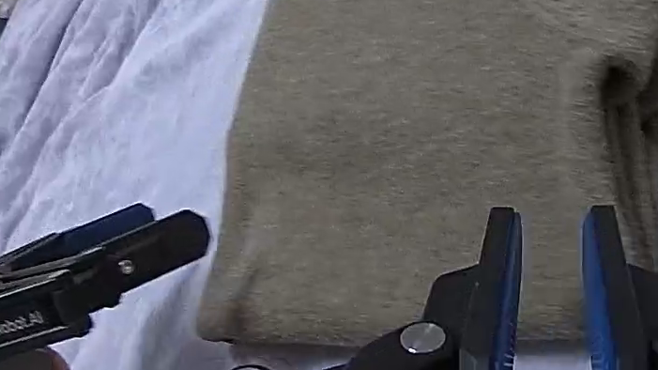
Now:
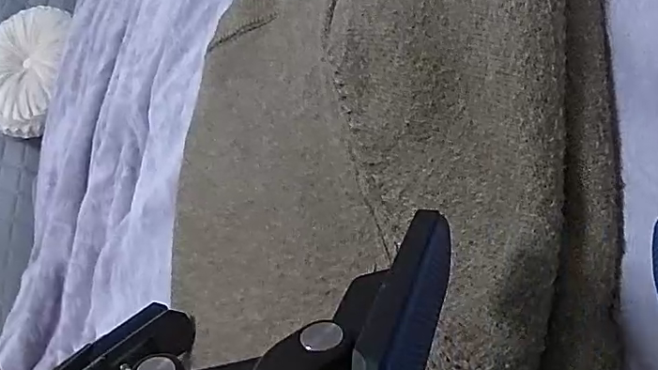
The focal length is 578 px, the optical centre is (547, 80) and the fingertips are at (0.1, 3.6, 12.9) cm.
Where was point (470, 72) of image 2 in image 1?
out of view
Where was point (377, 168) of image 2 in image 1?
out of view
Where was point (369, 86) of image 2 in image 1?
out of view
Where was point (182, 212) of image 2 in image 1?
[282, 2]
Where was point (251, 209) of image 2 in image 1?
out of view
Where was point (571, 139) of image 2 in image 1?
out of view
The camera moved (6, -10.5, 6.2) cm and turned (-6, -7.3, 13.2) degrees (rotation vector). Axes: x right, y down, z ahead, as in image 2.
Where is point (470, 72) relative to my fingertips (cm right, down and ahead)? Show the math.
Same point in image 1: out of view, so can't triangulate
Estimated depth: about 16.3 cm
Right of the camera = (x - centre x) * depth / focal length = (470 - 547) * 16.3 / 578 = -2.2 cm
Down from the camera = (y - centre y) * depth / focal length = (72 - 80) * 16.3 / 578 = -0.2 cm
Offset = (right, down, depth) - fingertips = (-2.2, -0.2, 16.3) - (0.1, 3.6, 12.9) = (-2.3, -3.8, 3.4) cm
Between the fingers? no
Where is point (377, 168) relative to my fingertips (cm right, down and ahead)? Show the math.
Same point in image 1: out of view, so can't triangulate
Estimated depth: about 16.9 cm
Right of the camera: about -5.2 cm
Down from the camera: about 2.7 cm
Offset = (right, down, depth) - fingertips = (-5.2, 2.7, 16.9) - (0.1, 3.6, 12.9) = (-5.3, -0.9, 4.0) cm
Between the fingers? no
